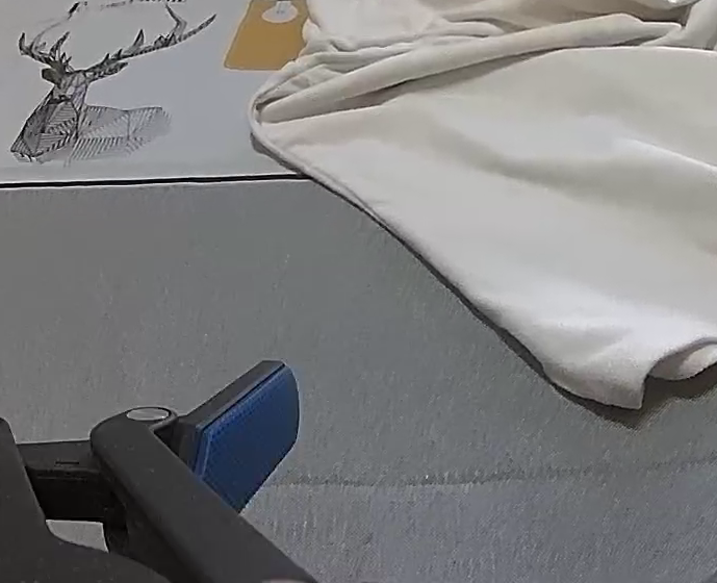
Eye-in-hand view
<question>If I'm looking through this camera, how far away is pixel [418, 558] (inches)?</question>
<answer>11.3</answer>
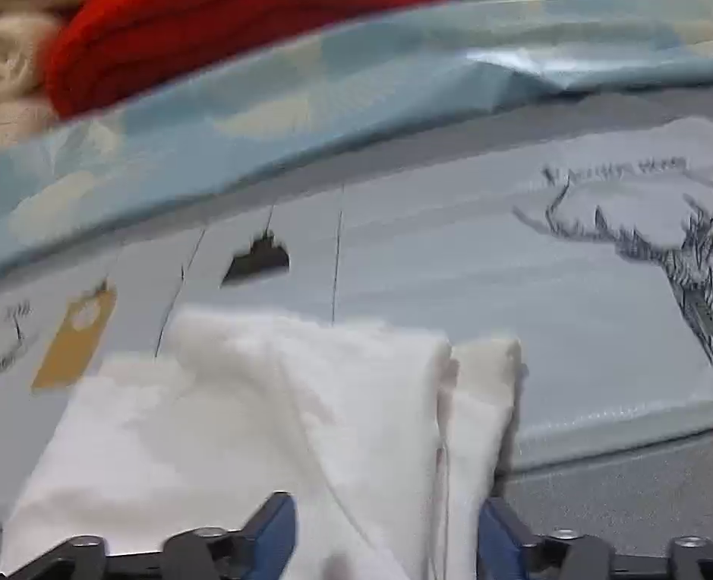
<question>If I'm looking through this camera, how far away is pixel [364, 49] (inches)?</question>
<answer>26.5</answer>
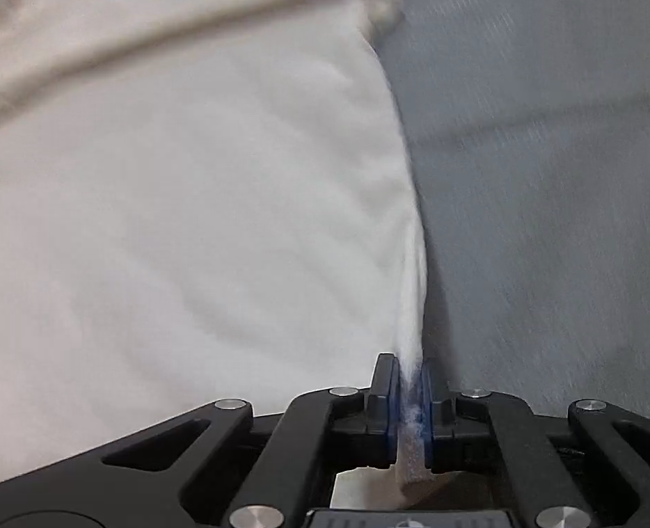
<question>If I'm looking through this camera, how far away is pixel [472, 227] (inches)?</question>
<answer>9.1</answer>
